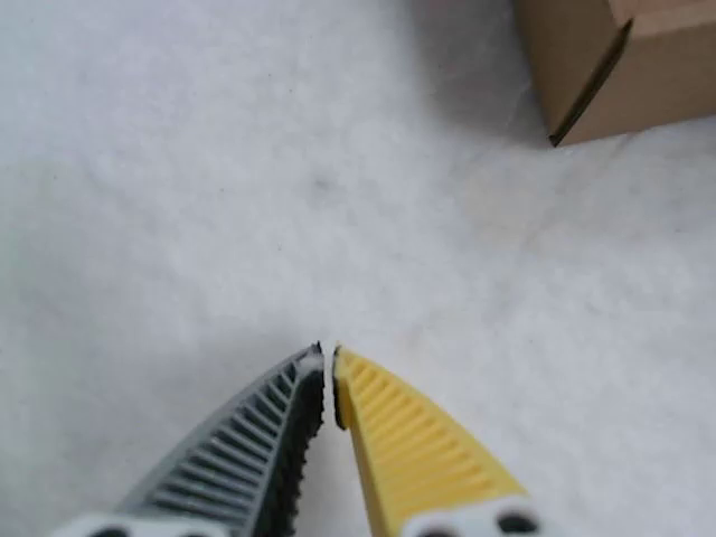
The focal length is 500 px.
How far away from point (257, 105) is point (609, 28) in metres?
0.115

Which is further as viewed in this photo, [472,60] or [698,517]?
[472,60]

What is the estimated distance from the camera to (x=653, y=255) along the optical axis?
0.160m

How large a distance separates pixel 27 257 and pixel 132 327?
0.048 meters

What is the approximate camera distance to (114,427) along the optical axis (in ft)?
0.545

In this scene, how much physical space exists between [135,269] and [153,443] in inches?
2.31

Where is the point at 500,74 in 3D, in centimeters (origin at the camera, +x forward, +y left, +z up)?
(17.6, -4.9, 6.8)

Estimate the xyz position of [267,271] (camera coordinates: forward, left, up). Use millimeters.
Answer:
(171, 31, -1)

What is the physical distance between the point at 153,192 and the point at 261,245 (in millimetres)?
44

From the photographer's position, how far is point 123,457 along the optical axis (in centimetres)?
16.4

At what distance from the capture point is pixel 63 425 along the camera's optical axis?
0.168 metres

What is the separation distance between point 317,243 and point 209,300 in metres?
0.041

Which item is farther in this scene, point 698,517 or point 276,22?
point 276,22

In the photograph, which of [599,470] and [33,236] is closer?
[599,470]

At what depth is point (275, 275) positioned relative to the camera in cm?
17.1

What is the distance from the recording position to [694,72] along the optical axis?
0.414 feet

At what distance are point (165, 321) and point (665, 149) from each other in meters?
0.175

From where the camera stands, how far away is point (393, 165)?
0.174 meters

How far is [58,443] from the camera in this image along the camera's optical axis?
167mm

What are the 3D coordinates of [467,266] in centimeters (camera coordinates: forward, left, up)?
(16.5, -3.5, 0.1)

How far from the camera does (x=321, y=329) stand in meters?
0.165
